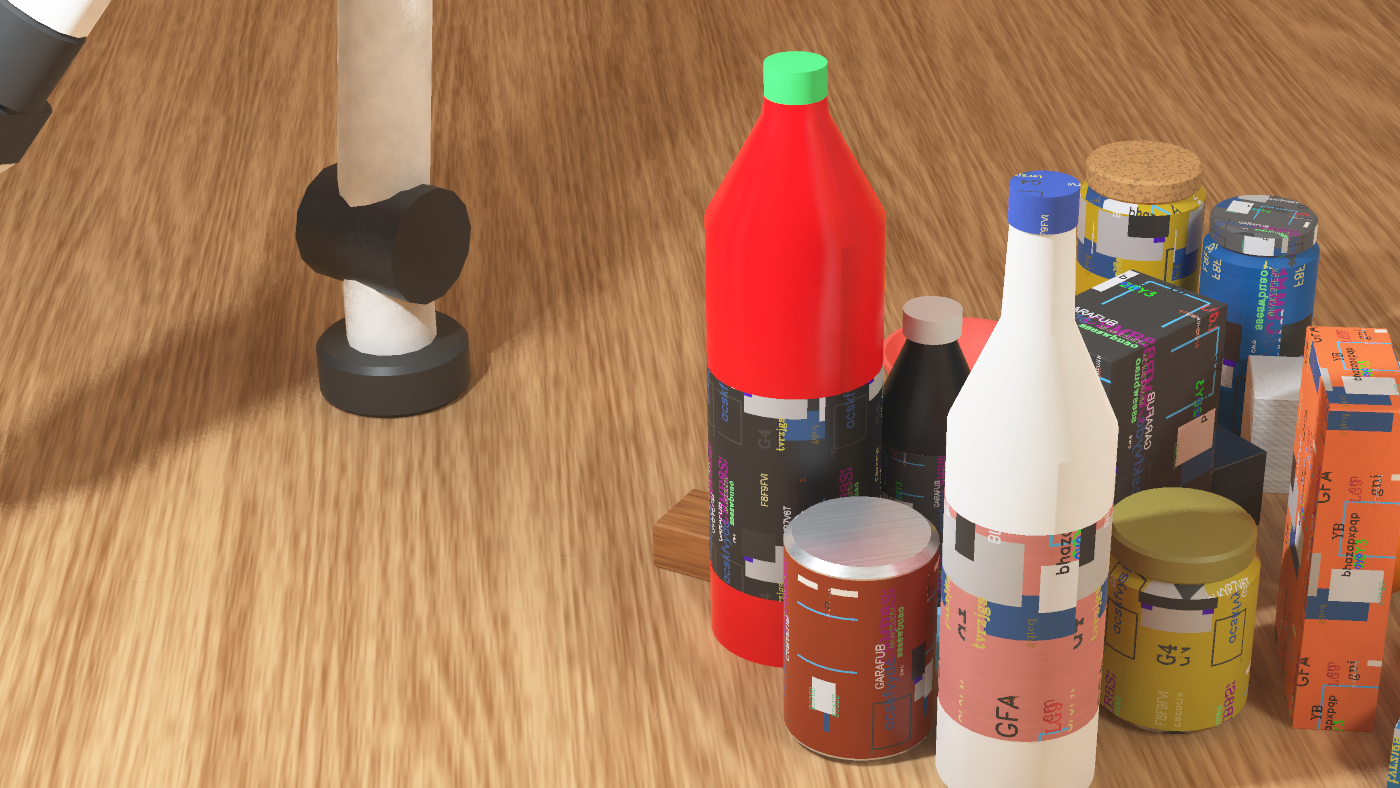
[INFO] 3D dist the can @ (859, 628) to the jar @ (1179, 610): 15.4 centimeters
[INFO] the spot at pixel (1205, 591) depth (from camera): 116.9 centimeters
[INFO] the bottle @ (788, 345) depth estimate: 118.2 centimeters
